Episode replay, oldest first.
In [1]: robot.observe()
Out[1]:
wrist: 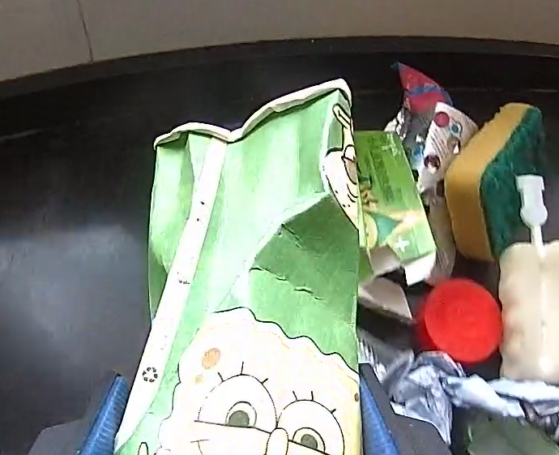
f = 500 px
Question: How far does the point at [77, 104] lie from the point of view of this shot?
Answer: 327 mm

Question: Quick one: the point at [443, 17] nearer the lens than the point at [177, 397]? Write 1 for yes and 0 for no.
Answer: 0

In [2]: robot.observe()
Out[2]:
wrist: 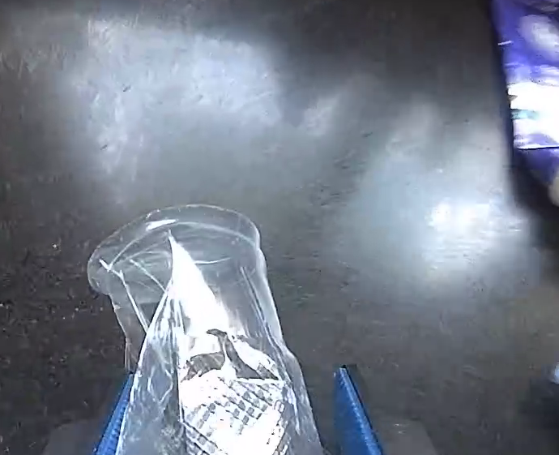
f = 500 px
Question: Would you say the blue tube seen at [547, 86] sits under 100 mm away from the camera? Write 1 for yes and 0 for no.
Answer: 0

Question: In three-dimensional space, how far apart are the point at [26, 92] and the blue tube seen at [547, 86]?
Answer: 233 mm

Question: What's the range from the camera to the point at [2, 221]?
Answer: 158 mm

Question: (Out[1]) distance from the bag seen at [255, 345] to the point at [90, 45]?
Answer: 281 mm

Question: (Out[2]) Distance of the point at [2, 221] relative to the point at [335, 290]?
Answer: 120 mm

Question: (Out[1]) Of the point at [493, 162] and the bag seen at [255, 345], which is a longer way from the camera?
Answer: the point at [493, 162]

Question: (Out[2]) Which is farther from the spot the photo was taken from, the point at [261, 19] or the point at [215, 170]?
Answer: the point at [261, 19]

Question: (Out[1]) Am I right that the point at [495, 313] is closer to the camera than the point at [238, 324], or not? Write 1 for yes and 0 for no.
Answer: 0

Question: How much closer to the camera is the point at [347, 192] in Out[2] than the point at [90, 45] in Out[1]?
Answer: 124 mm

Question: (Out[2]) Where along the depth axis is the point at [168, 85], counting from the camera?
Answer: 187 mm

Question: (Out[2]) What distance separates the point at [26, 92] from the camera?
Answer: 177 mm

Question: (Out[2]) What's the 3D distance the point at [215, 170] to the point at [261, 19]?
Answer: 78 mm

